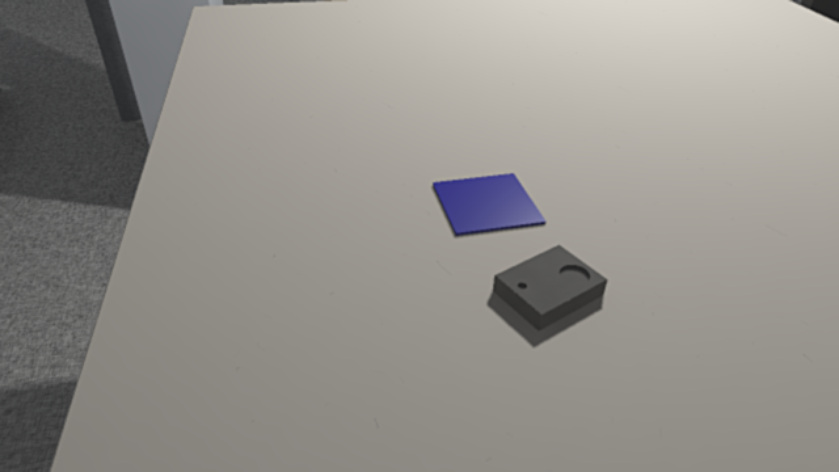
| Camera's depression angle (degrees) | 37 |
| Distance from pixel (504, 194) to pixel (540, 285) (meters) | 0.16 |
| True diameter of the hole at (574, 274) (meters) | 0.03 |
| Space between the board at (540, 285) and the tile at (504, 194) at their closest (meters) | 0.05 |
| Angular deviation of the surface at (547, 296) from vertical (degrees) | 90 |
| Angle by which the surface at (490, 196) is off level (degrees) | 0 |
